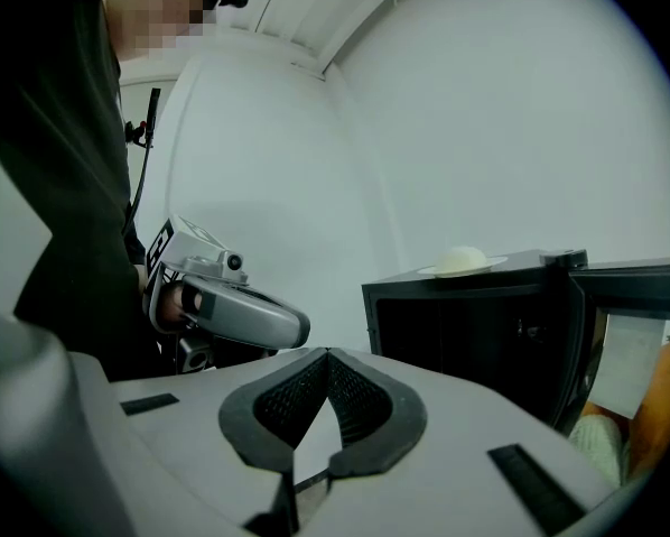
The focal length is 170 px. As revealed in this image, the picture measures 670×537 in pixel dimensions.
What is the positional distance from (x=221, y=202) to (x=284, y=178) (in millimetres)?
287

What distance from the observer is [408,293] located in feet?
0.992

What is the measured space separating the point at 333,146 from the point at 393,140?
34.6cm

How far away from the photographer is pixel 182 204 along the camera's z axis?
17.27 inches

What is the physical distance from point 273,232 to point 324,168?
18.14 inches

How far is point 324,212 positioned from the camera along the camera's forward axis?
763 millimetres

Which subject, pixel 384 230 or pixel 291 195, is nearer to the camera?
pixel 291 195

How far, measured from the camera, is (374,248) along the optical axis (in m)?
0.938

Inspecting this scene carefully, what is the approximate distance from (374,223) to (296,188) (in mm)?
466

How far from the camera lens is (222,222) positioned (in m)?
0.516

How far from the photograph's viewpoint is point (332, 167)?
2.740ft

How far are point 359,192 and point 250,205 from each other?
1.982 feet

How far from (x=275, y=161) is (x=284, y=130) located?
0.235 m

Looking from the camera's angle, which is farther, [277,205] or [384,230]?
[384,230]

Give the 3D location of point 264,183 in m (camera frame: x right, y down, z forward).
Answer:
(-0.286, -0.352, 0.620)

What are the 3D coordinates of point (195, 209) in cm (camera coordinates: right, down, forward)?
(-48.3, -20.7, 46.5)

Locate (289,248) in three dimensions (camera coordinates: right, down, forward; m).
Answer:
(-0.178, -0.080, 0.647)

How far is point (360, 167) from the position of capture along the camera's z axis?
941mm

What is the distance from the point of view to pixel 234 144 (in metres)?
0.560

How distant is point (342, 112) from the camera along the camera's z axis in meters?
0.960

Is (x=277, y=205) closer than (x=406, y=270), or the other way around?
(x=277, y=205)
